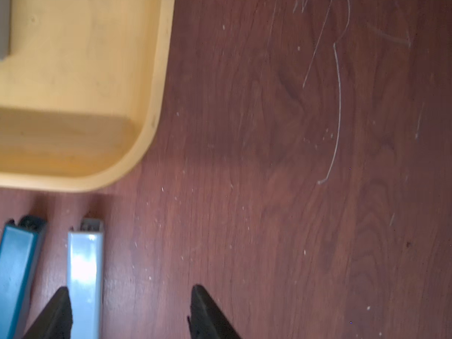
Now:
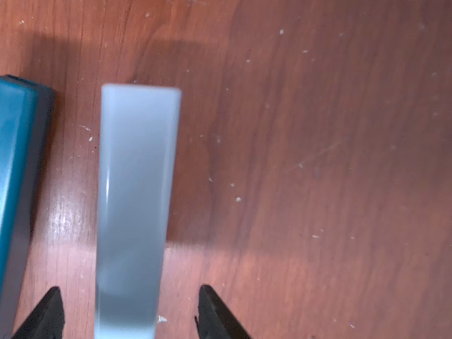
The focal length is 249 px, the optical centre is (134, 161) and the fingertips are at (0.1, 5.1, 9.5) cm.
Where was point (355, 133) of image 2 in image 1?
[208, 239]
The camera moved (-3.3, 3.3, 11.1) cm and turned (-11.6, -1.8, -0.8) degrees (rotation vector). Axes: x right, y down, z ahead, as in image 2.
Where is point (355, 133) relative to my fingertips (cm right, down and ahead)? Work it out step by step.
In image 1: (208, 239)
Lens distortion: small
Corrected for the turn = (208, 239) rotated by (11.6, 1.8, 0.8) degrees = (213, 188)
Shift in x = 213 - 355 = -142 px
Pixels from centre = 213 - 134 = 79 px
Depth = (focal length · move right - pixels from centre · move ahead) / shift = (249 · (-3.3) - 79 · 11.1) / (-142) = (-821.7 - 876.9) / (-142) = -1698.6 / (-142) = 12.0 cm
Right of the camera = (x - centre x) · depth / focal length = (355 - 134) · 12.0 / 249 = 10.7 cm
Down from the camera = (y - centre y) · depth / focal length = (133 - 161) · 12.0 / 249 = -1.3 cm
From the fingertips = (right, down, depth) - fingertips = (10.7, -1.3, 12.0) - (0.1, 5.1, 9.5) = (10.6, -6.4, 2.5) cm
Would closing now pinch that exact spot? no
